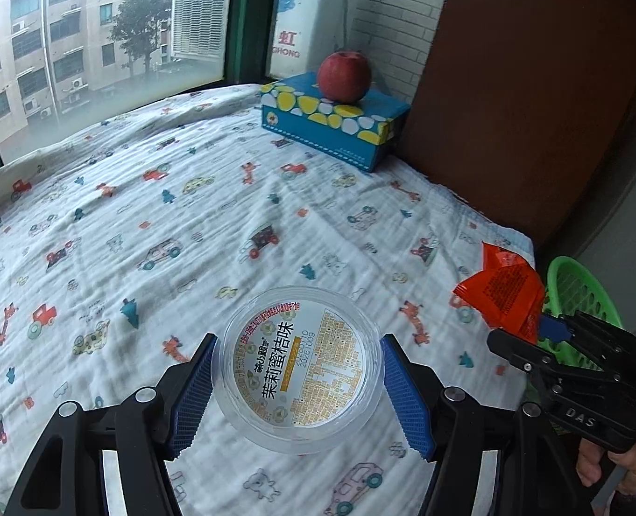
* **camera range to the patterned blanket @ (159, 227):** 28.8 cm
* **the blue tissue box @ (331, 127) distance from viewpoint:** 40.0 cm
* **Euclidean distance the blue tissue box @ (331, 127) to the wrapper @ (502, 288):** 32.9 cm
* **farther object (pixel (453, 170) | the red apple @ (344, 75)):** Pixel (453, 170)
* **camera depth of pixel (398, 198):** 39.6 cm
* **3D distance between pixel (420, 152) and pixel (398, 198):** 10.7 cm
